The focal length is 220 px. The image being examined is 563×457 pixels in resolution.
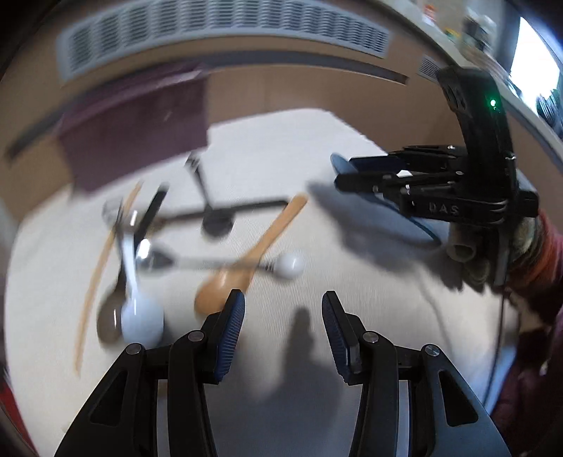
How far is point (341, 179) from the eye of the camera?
0.177m

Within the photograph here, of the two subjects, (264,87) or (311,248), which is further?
(264,87)

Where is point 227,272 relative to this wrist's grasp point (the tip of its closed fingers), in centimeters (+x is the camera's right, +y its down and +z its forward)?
(-3.9, -0.9, 2.2)

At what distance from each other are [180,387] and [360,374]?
6.0 cm

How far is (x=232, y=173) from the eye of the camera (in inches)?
8.93

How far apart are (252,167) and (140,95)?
15.3cm

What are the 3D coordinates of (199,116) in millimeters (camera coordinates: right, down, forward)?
(-97, -141, 211)

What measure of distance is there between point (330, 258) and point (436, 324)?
0.121 m

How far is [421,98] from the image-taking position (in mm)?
511

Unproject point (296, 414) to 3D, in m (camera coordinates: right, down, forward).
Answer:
(0.009, 0.113, 0.104)

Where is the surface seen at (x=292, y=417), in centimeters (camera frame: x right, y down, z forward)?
(0.6, 11.5, 10.3)

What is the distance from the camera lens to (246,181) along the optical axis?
221 millimetres

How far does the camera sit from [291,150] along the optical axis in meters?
0.267

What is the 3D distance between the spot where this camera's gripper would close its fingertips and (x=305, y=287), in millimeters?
35

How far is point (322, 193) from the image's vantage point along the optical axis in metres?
0.223

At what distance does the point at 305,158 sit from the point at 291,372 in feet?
0.768

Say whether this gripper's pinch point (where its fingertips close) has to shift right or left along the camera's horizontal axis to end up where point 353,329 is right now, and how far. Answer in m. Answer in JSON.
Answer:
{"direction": "right", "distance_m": 0.030}

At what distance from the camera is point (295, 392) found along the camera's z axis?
11.4cm

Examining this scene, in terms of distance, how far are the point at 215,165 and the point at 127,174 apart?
0.115 m

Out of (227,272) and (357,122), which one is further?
(357,122)

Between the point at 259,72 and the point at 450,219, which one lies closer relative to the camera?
the point at 450,219

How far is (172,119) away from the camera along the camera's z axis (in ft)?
0.632

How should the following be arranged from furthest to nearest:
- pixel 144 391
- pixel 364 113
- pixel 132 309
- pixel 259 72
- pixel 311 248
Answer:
pixel 364 113 > pixel 259 72 > pixel 311 248 > pixel 132 309 > pixel 144 391

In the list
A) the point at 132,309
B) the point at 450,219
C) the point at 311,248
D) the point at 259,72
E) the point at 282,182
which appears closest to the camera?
the point at 450,219

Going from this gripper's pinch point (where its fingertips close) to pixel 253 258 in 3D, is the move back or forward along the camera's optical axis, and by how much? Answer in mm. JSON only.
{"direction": "forward", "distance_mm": 38}

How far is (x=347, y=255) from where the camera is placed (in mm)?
181

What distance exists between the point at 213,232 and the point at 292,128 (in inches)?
8.67
